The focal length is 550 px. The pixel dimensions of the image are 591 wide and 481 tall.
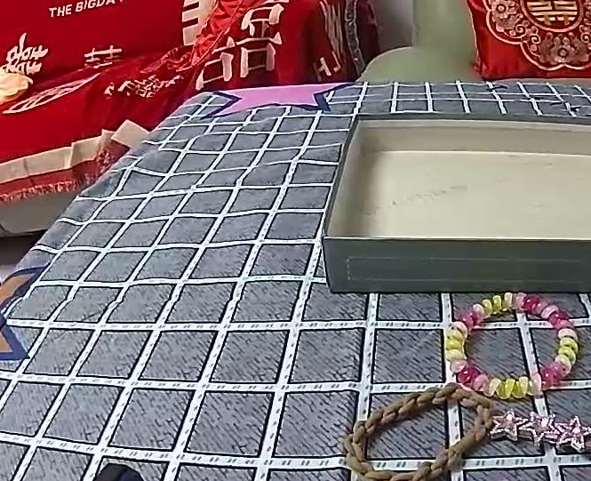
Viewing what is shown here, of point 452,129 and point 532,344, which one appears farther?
point 452,129

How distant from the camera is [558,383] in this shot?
0.723ft

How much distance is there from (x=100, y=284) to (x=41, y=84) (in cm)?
160.3

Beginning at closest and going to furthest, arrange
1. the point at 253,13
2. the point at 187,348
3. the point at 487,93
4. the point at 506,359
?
the point at 506,359, the point at 187,348, the point at 487,93, the point at 253,13

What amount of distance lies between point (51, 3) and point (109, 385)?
1.833 metres

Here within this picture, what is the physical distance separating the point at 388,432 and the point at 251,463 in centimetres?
5.9

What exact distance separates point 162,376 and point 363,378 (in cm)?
10.1

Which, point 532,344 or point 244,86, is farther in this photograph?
point 244,86

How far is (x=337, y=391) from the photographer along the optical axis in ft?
0.781

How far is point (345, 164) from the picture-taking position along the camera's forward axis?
386mm

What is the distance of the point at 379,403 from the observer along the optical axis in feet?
0.752

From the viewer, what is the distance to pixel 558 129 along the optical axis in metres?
0.425

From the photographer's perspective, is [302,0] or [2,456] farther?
[302,0]

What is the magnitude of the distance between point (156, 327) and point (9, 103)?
1.513 meters

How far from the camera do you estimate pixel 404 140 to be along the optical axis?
1.513 ft

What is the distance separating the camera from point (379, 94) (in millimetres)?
636

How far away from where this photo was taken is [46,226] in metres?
1.368

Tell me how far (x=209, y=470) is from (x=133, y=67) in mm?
1314

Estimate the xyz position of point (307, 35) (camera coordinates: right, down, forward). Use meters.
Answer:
(0.015, -0.402, 1.023)

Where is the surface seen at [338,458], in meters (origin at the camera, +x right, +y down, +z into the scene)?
(0.016, 0.086, 0.206)

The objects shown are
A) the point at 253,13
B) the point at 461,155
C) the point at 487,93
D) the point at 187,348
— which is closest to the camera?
the point at 187,348

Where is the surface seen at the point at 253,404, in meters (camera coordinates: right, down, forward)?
(-0.020, 0.073, 0.240)

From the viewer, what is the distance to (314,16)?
1.037 m
